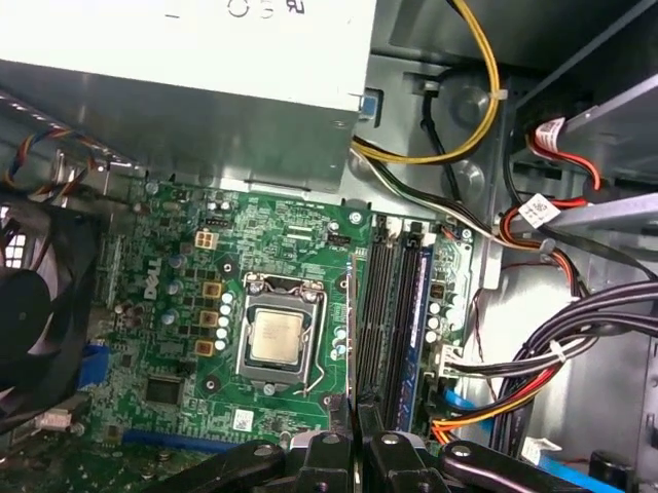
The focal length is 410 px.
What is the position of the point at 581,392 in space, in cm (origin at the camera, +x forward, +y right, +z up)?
(28.3, 17.8, -9.9)

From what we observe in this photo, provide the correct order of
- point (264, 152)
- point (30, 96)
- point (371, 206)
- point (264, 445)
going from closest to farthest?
1. point (264, 445)
2. point (30, 96)
3. point (264, 152)
4. point (371, 206)

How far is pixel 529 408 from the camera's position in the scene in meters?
0.211

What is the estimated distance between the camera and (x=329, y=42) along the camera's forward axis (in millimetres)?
122

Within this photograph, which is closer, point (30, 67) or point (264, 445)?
point (264, 445)

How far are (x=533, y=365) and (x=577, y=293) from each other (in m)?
0.052

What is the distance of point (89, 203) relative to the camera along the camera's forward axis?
22.4 cm

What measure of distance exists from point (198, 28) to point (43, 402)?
0.174m

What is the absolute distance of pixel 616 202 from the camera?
15.8 centimetres

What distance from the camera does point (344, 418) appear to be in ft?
0.407

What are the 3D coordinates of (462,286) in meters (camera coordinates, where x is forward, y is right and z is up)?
(0.264, 0.087, -0.022)

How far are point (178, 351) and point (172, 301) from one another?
3.2 centimetres

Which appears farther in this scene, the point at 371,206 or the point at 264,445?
the point at 371,206

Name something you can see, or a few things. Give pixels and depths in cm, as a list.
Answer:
- black fan (30, 309): 16.5 cm
- CPU socket (273, 340): 25.4 cm
- blue stick (418, 319): 23.6 cm
- green motherboard (175, 309): 25.9 cm

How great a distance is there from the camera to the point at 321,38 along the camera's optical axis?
0.401 feet

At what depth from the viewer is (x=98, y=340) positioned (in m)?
0.255

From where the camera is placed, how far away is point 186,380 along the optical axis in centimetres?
25.9

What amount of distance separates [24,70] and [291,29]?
0.085 meters
